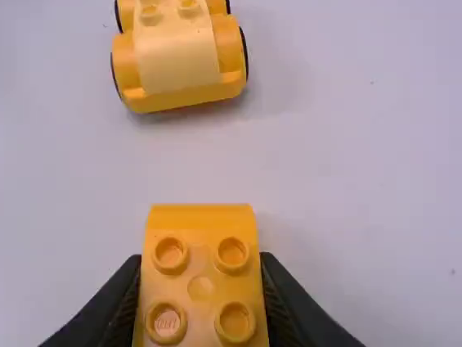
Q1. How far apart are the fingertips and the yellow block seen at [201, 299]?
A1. 13 millimetres

